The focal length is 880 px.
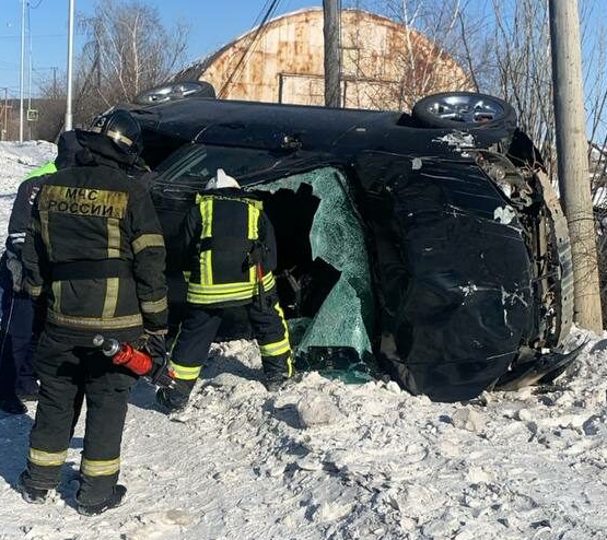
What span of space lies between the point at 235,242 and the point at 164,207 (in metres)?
0.99

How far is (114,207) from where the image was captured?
12.4 ft

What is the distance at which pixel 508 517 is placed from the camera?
3547 millimetres

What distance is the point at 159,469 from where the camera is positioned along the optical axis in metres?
4.43

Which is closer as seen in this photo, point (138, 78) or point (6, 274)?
point (6, 274)

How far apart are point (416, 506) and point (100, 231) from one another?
5.82ft

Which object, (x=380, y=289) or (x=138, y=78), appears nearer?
(x=380, y=289)

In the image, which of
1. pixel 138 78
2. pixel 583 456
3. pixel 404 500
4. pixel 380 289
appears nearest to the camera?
pixel 404 500

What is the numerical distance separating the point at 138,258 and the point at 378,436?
1472 mm

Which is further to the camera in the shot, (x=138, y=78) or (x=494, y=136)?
(x=138, y=78)

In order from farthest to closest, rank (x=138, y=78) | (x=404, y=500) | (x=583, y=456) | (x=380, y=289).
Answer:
(x=138, y=78) > (x=380, y=289) > (x=583, y=456) > (x=404, y=500)

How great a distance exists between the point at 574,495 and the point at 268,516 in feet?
4.37

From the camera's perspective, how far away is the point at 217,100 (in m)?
7.22

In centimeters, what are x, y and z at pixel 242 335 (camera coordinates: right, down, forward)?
(-42, 45, 601)

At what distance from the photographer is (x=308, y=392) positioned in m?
4.75

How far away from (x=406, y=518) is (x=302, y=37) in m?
23.4

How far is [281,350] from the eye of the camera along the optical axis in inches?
202

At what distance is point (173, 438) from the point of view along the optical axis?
4829mm

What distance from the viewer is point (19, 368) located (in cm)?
509

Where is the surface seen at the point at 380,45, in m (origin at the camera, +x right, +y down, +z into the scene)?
(1.77, -5.21, 20.39)

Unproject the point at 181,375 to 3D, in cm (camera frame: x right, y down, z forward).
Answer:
(-71, 61, 503)

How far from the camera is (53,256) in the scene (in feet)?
12.6

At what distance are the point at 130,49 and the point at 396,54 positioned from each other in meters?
19.0
